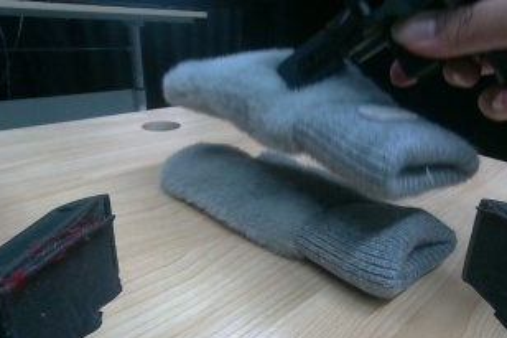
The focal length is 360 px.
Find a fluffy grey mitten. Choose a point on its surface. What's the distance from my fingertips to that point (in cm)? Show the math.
Where the fingertips would meet: at (287, 221), depth ≈ 11.4 cm
Fluffy grey mitten: at (379, 243), depth ≈ 18.7 cm
Ahead = object depth - fingertip depth = 18.7 - 11.4 = 7.3 cm
Right of the fingertips ≈ 5.5 cm
Down from the fingertips ≈ 1.6 cm
Straight-line distance = √(ahead² + right² + down²) = √(7.3² + 5.5² + 1.6²) = 9.3 cm
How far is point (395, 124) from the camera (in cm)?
17.7
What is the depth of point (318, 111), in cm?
19.4
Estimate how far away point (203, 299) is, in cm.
18.9
